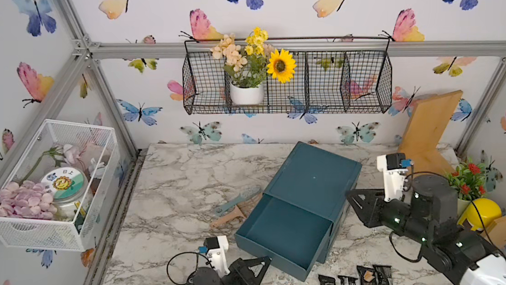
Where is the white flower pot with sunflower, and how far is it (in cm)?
(253, 59), 87.5 cm
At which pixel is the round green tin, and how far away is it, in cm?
(68, 184), 66.5 cm
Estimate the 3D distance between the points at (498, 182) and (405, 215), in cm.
62.5
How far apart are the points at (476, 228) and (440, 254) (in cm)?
38.6
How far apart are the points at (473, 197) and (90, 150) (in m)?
0.94
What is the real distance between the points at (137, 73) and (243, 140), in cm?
40.6
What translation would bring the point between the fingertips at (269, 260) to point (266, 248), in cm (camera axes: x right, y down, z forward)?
-0.5, -3.1, -2.7
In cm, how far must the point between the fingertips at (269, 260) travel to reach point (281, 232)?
7.5
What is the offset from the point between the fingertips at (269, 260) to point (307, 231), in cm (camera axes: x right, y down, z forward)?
8.9, -5.9, 3.3
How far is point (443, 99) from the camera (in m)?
0.95
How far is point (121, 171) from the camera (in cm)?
121.7
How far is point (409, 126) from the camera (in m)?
0.99
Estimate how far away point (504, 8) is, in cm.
90.1
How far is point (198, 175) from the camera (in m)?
1.16
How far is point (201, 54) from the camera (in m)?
0.94
